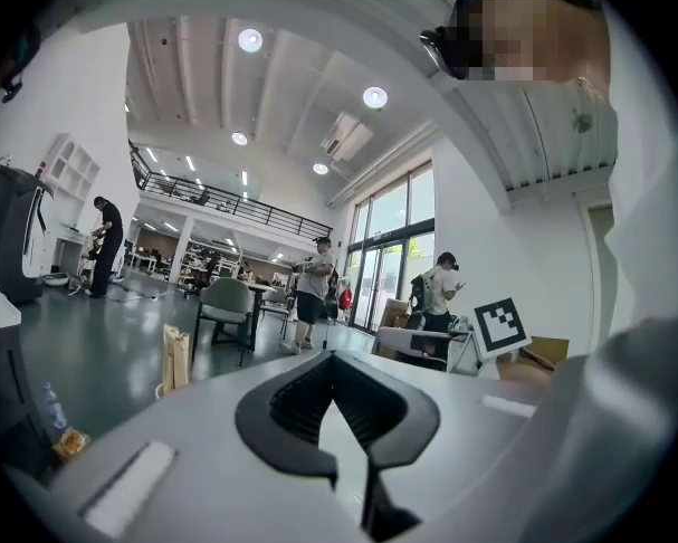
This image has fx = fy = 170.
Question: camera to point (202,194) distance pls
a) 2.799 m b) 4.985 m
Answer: b

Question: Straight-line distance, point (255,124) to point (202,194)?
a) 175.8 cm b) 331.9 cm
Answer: b

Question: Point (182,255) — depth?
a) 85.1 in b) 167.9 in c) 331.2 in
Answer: b

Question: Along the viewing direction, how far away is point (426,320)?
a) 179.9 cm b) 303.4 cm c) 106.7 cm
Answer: a

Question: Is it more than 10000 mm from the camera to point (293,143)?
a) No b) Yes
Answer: a

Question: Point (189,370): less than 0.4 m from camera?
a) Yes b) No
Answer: b

